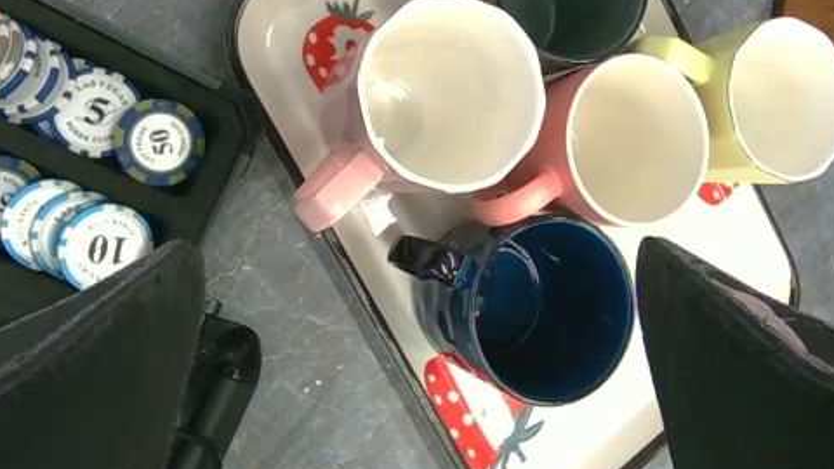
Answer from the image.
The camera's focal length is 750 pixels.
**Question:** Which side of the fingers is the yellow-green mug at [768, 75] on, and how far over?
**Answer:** Right by 189 millimeters

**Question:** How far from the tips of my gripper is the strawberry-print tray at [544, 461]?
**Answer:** 339 millimeters

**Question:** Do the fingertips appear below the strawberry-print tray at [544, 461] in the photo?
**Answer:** No

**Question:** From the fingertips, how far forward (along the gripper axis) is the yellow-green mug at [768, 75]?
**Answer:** 211 millimeters

